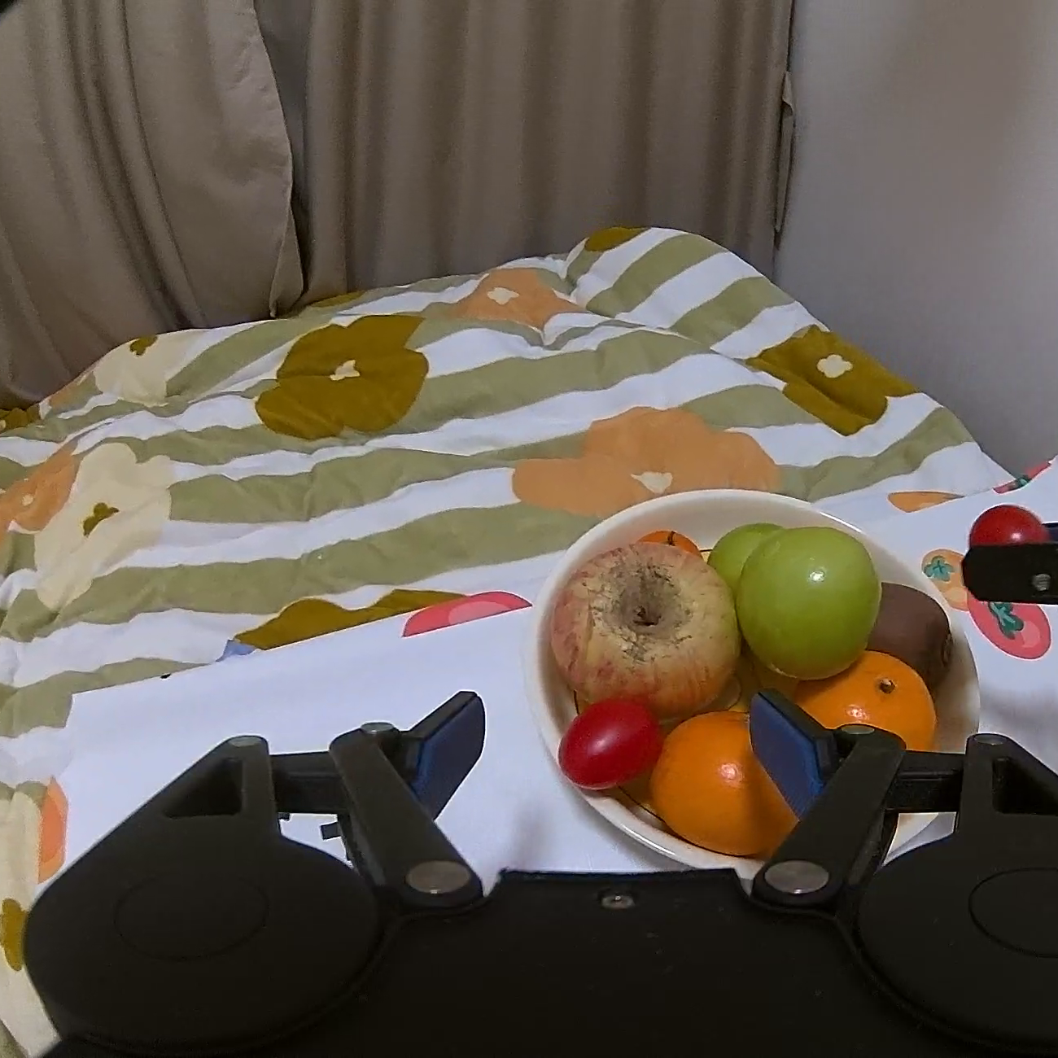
**Question:** In a photo editor, should I drag the red cherry tomato at (609, 744) left or right to bring it horizontally closer to the green apple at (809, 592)?
**Answer:** right

**Question:** After a horizontal mirror of the image, is the green apple found to the left or right of the red cherry tomato at (609, 744)?
**Answer:** left

